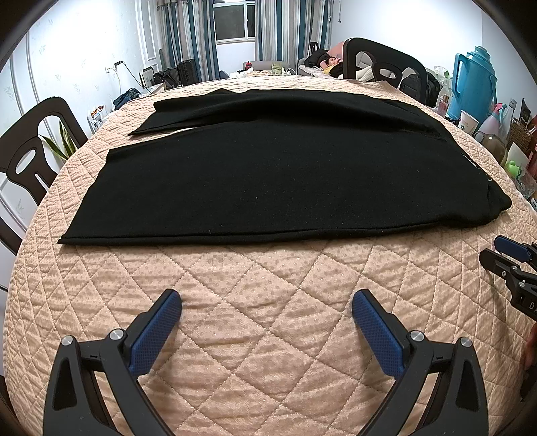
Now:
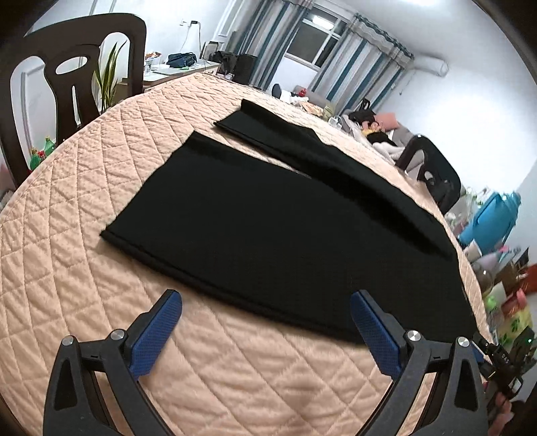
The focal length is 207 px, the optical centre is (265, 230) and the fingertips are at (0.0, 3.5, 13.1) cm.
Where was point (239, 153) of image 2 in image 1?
[145, 143]
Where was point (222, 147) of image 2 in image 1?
[130, 147]
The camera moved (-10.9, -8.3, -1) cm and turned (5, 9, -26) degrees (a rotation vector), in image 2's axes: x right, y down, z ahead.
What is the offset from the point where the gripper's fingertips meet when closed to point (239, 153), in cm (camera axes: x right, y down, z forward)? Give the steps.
Same point in image 1: (145, 143)
Lens distortion: too large to triangulate
Estimated depth ≈ 22.5 cm
Right of the camera ≈ -3.0 cm
Down from the camera ≈ -8.9 cm
Offset = (right, down, depth) - fingertips = (-3.0, -8.9, 22.5) - (0.0, 3.5, 13.1) = (-3.0, -12.4, 9.4) cm
Between the fingers? no
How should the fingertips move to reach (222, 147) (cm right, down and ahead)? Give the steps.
Same point in image 1: (130, 147)
Lens distortion: too large to triangulate
Estimated depth ≈ 22.0 cm
Right of the camera ≈ -4.9 cm
Down from the camera ≈ -9.5 cm
Offset = (right, down, depth) - fingertips = (-4.9, -9.5, 22.0) - (0.0, 3.5, 13.1) = (-4.9, -13.0, 8.9) cm
Between the fingers? no
